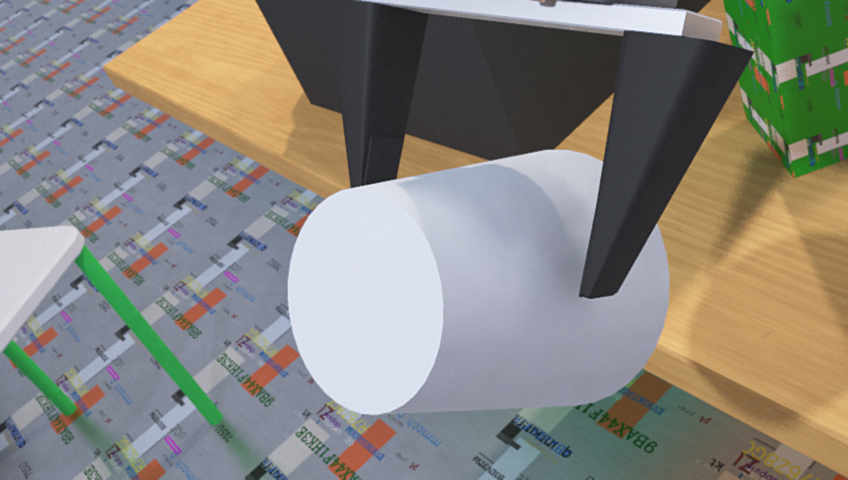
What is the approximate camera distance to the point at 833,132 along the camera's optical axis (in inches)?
19.08

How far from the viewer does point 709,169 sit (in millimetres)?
532

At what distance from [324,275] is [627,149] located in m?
0.082

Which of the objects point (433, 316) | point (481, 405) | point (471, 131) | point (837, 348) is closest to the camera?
point (433, 316)

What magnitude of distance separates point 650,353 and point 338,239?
99 millimetres

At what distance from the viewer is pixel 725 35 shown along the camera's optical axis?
0.627 m

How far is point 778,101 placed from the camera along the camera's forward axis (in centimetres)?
47.4

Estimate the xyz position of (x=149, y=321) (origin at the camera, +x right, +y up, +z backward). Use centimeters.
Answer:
(-59.0, -17.5, -197.3)

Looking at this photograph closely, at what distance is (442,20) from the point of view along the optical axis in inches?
21.54

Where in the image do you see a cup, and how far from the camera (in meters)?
(470,291), 0.214 meters

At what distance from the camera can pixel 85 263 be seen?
4.621 feet

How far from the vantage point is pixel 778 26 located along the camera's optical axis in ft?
1.454

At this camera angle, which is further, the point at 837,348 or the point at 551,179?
the point at 837,348

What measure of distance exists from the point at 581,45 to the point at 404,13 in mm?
344

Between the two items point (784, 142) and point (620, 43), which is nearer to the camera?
point (784, 142)

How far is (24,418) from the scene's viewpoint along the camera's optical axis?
6.174 feet

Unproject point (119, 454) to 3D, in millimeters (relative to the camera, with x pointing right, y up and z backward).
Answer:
(-561, -395, -1690)

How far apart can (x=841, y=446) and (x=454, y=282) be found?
0.825 feet
